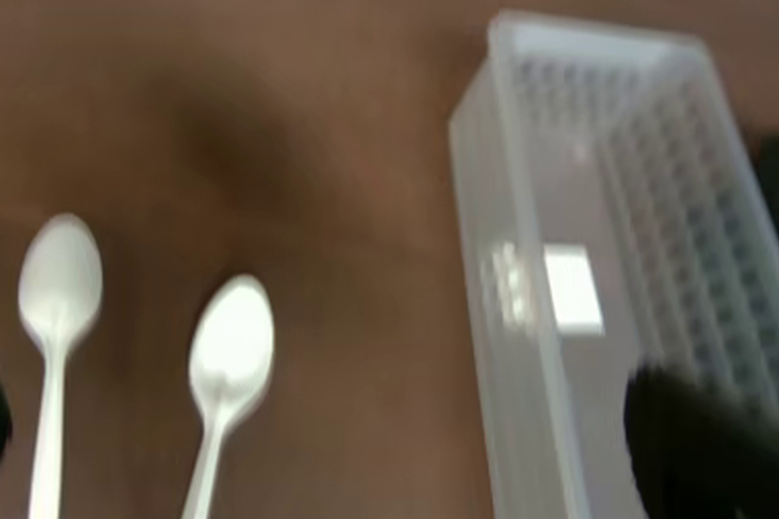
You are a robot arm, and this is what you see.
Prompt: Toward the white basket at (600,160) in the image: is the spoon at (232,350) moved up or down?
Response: up

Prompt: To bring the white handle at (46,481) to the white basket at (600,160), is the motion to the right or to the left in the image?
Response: right

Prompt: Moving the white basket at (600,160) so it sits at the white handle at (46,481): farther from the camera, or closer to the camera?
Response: closer

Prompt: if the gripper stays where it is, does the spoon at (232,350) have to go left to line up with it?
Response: No

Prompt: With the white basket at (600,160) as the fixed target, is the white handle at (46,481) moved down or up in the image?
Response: up

